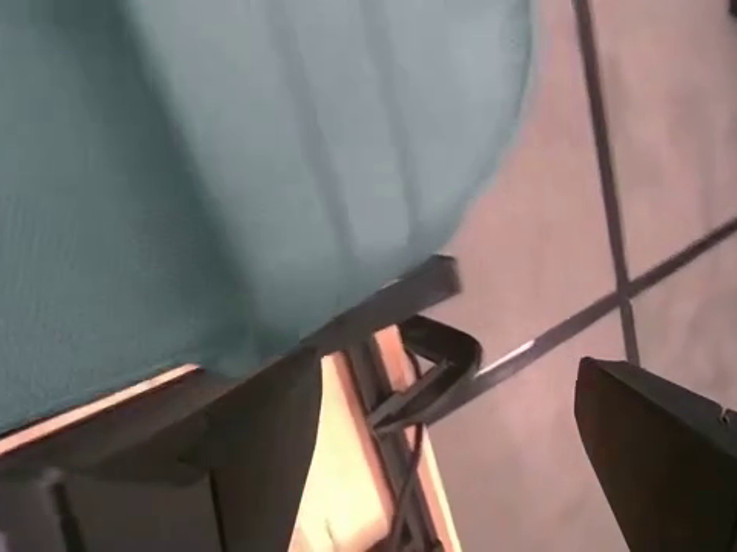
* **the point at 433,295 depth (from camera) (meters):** 0.21
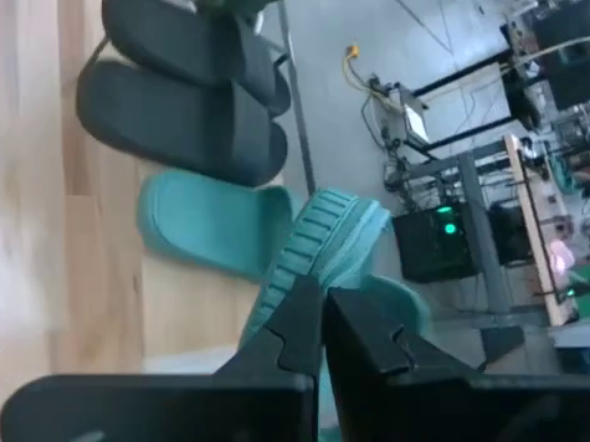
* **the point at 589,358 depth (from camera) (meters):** 5.33
